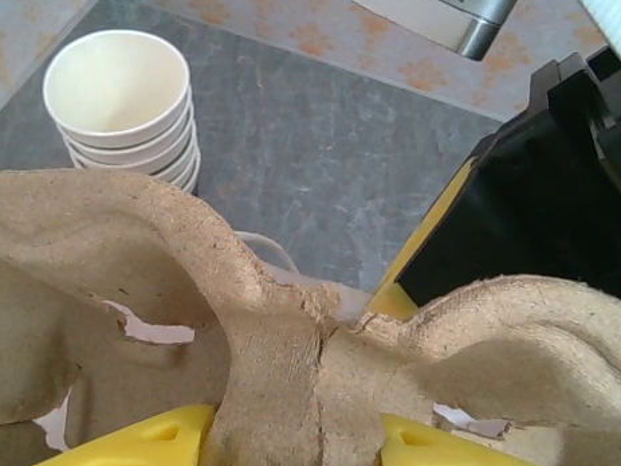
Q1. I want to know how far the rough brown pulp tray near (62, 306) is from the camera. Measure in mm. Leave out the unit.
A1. 119

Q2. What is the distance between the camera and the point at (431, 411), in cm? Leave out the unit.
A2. 10.3

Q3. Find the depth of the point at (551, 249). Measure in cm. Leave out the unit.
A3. 13.0

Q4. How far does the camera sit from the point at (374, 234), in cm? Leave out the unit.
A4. 49.9

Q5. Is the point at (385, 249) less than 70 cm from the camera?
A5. yes

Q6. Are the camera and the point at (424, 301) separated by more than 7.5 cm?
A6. yes

